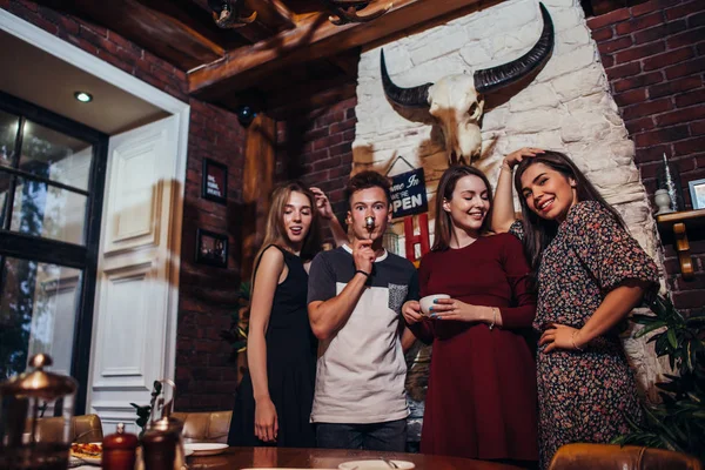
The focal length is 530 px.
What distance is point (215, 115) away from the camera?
4.15 metres

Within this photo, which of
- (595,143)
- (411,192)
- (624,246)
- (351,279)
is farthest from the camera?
(411,192)

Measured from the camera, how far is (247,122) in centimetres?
435

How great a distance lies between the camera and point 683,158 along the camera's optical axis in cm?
276

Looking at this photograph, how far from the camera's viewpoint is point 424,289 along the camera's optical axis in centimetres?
211

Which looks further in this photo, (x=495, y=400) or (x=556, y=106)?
(x=556, y=106)

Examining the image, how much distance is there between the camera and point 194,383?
359 centimetres

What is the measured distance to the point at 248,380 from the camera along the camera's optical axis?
210 cm

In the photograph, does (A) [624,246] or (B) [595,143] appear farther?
(B) [595,143]

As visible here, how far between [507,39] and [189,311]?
267 centimetres

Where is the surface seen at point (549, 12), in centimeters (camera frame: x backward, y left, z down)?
(-303, -112, -126)

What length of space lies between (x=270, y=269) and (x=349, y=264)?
0.32m

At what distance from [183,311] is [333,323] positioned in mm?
1969

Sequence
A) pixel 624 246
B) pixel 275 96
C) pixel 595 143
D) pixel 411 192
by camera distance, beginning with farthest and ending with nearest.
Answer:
pixel 275 96 > pixel 411 192 > pixel 595 143 > pixel 624 246

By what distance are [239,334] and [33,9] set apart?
91.0 inches

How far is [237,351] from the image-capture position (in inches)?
142

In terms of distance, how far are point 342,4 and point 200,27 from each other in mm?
1739

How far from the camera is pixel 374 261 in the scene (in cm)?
215

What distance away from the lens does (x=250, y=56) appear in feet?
12.1

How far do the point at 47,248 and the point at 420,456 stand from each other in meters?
3.18

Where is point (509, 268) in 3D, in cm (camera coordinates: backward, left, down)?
(-199, -58, 12)

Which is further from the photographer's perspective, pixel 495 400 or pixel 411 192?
pixel 411 192

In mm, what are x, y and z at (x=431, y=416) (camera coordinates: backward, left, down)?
(-1912, -284, 651)
